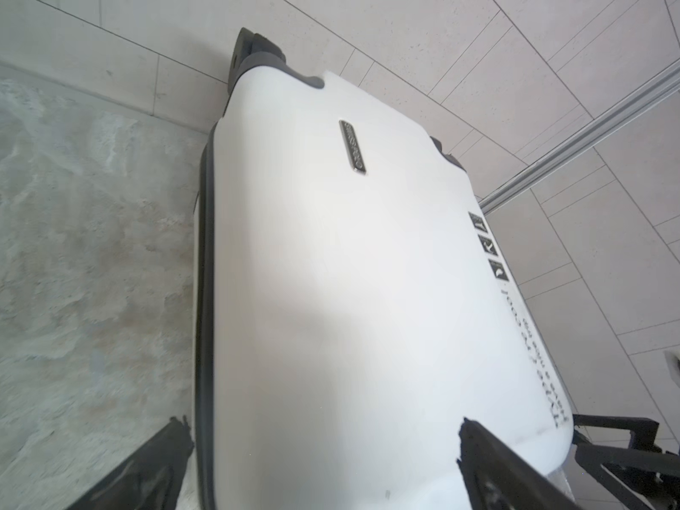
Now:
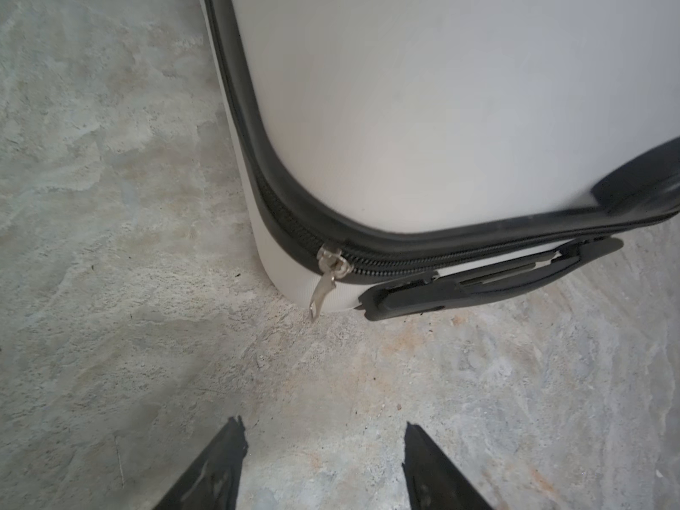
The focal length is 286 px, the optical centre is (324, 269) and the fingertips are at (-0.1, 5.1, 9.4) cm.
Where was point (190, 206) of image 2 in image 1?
[146, 373]
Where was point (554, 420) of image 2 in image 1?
out of view
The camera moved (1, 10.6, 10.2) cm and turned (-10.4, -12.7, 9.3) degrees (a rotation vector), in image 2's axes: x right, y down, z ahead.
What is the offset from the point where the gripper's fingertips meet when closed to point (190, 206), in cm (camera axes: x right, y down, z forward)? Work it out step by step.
In image 1: (146, 373)
Lens distortion: small, but non-square pixels can throw off triangulation
Depth by eye ≈ 21.9 cm
Right of the camera ≈ -10.2 cm
Down from the camera ≈ -4.6 cm
From the fingertips = (right, down, depth) - fingertips = (-10.2, -4.6, 21.9) - (-0.1, 5.1, 9.4) = (-10.1, -9.7, 12.5) cm
Would the fingertips close on that exact spot? no
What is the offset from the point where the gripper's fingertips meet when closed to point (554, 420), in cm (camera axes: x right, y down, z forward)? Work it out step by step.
In image 1: out of view, so can't triangulate
Depth by eye ≈ 24.0 cm
Right of the camera ≈ 19.4 cm
Down from the camera ≈ 11.8 cm
From the fingertips = (right, down, depth) - fingertips = (19.4, 11.8, 24.0) - (-0.1, 5.1, 9.4) = (19.5, 6.7, 14.6) cm
Would the fingertips close on that exact spot? no
